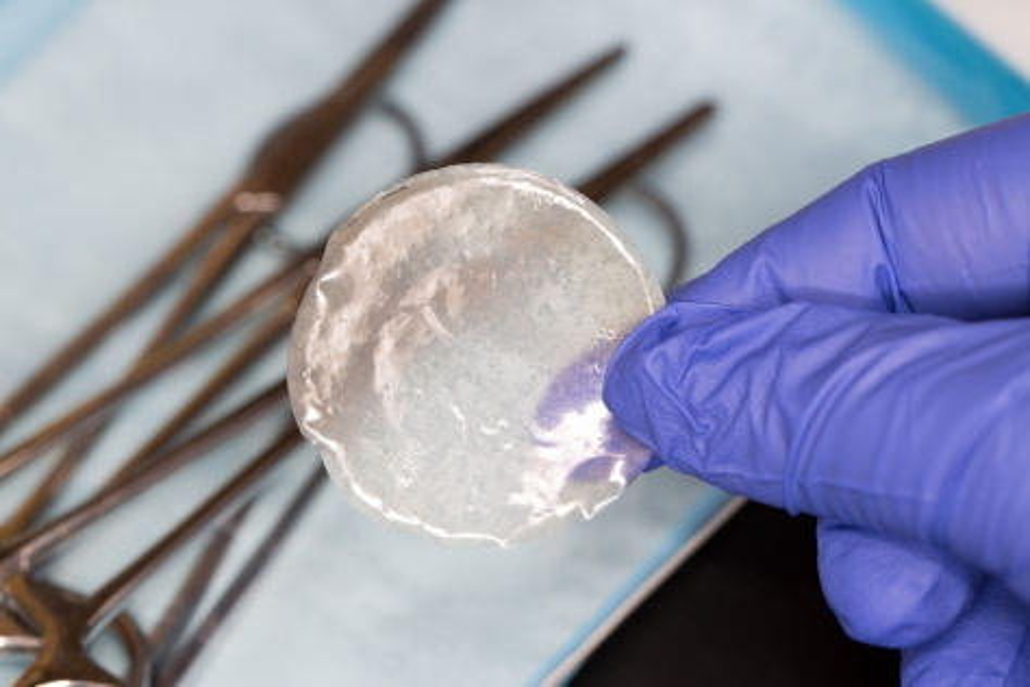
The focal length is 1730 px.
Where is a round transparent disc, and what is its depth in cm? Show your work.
Position in the image: (472, 353)
Edges: (450, 540), (490, 166)
Size in the image = sqrt((490 - 450)^2 + (540 - 166)^2) = 376 px
Physical size: about 4.9 cm
Distance = focal length * physical size / size in the image = 1730 * 4.9 / 376 = 22.5 cm
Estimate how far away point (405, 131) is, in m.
0.29
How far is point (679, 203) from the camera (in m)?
0.29
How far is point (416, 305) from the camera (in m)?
0.23
